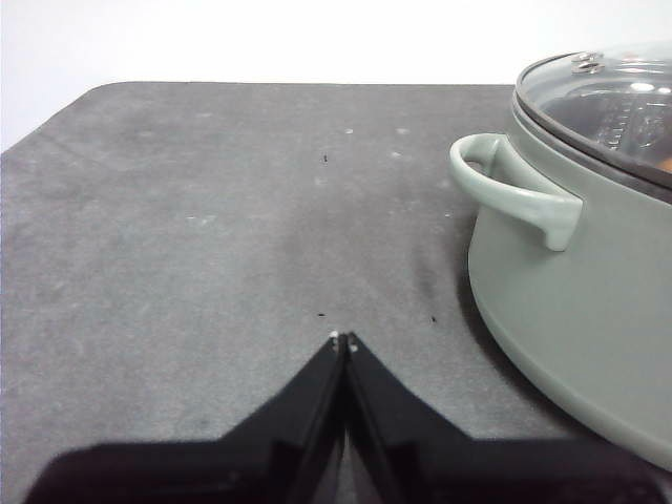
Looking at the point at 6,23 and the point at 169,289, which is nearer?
the point at 169,289

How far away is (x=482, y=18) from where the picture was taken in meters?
0.679

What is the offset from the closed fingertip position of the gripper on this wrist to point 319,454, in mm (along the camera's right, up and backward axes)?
(-4, -10, 44)

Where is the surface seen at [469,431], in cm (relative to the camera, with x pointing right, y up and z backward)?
(6.4, -9.0, -24.2)

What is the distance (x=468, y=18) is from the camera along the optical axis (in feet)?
2.227

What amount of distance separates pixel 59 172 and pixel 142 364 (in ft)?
0.977

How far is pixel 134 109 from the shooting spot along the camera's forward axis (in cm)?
62.7

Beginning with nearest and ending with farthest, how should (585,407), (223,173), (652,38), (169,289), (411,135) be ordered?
1. (585,407)
2. (169,289)
3. (223,173)
4. (411,135)
5. (652,38)

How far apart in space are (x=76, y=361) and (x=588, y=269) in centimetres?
27.4

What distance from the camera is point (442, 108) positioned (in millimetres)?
633

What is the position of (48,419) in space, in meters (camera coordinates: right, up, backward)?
(-0.152, -0.086, -0.246)

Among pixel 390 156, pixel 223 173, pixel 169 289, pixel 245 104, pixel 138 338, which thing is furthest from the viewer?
pixel 245 104

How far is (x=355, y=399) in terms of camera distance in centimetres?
9.9

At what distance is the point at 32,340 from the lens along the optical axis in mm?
291

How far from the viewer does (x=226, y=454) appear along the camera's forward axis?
2.17 inches

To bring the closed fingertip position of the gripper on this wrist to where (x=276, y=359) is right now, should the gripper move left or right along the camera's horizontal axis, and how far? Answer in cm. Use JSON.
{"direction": "left", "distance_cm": 3.9}

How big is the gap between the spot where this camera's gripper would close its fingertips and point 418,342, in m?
0.168

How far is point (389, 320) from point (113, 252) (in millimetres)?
217

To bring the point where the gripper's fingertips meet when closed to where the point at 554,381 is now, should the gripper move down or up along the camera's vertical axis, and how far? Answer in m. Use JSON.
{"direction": "down", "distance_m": 0.034}

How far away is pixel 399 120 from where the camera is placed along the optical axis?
0.600 metres

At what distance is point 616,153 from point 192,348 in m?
0.240

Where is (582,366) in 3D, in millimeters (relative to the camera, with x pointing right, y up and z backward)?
(106, -51, -213)

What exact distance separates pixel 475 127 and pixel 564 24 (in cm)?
25.3

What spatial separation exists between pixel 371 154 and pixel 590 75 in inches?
10.01

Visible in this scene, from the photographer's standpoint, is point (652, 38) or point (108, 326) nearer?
point (108, 326)

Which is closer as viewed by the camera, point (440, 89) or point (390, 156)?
point (390, 156)

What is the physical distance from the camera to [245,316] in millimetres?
309
